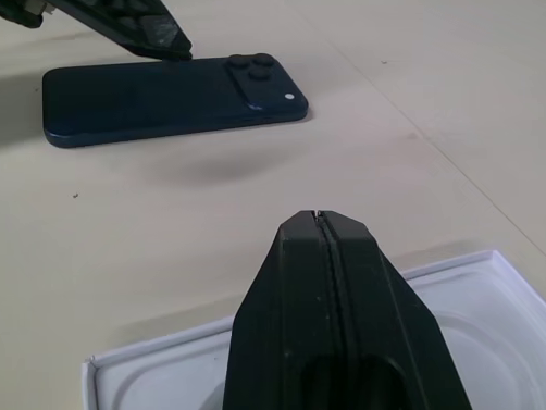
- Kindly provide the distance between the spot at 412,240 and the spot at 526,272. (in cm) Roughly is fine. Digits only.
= 6
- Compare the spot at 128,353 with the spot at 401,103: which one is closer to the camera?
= spot at 128,353
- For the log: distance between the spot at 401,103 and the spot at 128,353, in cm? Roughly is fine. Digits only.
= 26
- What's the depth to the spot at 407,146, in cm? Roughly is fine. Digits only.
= 29
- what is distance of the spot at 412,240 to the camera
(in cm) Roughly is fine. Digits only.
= 23
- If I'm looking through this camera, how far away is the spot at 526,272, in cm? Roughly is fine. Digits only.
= 22
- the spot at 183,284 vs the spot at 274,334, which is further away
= spot at 183,284
